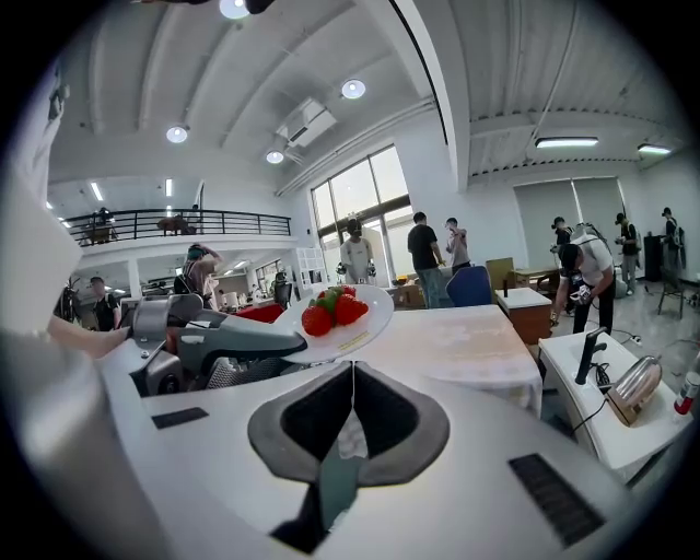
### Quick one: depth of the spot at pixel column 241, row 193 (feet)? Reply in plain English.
It's 14.9ft away.

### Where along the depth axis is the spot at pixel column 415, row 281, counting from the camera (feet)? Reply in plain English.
The depth is 12.1ft.

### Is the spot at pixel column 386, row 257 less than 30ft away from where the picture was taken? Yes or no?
Yes

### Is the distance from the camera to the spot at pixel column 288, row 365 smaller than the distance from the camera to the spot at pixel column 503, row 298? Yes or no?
Yes

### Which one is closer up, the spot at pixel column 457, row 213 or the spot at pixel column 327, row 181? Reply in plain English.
Going with the spot at pixel column 457, row 213.

